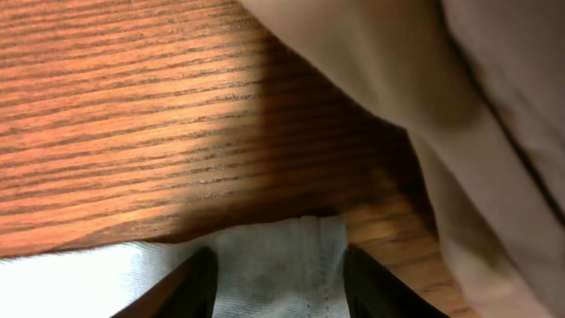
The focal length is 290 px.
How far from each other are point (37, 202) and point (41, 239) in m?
0.01

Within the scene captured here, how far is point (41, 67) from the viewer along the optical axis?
9.2 cm

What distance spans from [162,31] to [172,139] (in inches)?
1.38

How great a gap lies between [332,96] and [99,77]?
0.08 metres

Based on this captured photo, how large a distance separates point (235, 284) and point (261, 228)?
0.02 m

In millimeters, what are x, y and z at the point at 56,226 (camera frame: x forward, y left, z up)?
(95, 75, -23)

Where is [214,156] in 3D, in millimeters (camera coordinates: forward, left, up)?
(96, 22, 0)

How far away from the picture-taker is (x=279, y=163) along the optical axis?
97 millimetres

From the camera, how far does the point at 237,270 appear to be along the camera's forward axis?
95mm

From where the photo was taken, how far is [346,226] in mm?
99

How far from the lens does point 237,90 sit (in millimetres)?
95

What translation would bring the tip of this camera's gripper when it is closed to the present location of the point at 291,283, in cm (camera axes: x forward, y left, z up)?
(0.3, -0.4, -0.8)

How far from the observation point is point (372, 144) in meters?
0.10

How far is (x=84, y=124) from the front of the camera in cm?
9.4

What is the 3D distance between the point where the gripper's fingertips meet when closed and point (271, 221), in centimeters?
1.4

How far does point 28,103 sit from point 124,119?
31 millimetres

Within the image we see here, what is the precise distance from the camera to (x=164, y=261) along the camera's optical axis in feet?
0.32

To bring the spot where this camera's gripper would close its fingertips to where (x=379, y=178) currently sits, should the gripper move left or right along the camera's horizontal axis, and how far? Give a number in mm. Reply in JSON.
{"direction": "right", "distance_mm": 34}

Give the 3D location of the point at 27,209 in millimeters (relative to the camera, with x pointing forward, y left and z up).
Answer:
(95, 84, -17)

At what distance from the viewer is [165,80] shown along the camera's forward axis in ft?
0.31
